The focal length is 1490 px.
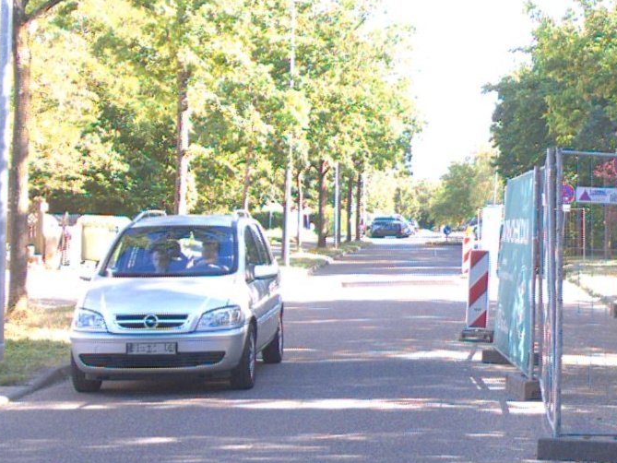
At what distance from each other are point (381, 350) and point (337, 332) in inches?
135

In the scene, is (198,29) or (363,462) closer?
(363,462)

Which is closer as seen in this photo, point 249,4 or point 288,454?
point 288,454

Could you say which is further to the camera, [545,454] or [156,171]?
[156,171]

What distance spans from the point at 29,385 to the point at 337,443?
5024 millimetres

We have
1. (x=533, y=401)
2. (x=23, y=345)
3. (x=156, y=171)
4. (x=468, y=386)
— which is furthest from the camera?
(x=156, y=171)

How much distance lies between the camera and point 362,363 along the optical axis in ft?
54.2

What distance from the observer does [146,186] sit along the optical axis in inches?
2645

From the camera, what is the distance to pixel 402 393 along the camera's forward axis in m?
13.6

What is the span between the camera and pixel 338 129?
57.3 meters

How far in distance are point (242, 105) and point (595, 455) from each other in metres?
35.7

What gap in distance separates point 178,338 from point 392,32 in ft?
211

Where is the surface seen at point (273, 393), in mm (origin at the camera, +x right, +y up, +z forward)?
(-314, -1426, 13955)

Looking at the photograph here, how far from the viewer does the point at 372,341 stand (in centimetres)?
1971

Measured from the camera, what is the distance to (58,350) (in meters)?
17.5

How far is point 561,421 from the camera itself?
38.3ft

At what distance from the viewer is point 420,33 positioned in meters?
78.8

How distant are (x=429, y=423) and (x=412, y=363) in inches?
189

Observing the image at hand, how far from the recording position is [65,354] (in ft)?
56.4

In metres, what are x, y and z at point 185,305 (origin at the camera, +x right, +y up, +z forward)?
(-1.14, -0.67, 14.33)

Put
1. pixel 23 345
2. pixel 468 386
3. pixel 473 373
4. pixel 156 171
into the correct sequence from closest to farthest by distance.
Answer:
pixel 468 386
pixel 473 373
pixel 23 345
pixel 156 171

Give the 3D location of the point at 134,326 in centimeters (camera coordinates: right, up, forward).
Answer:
(-160, -83, 1413)

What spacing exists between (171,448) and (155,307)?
3.80 meters
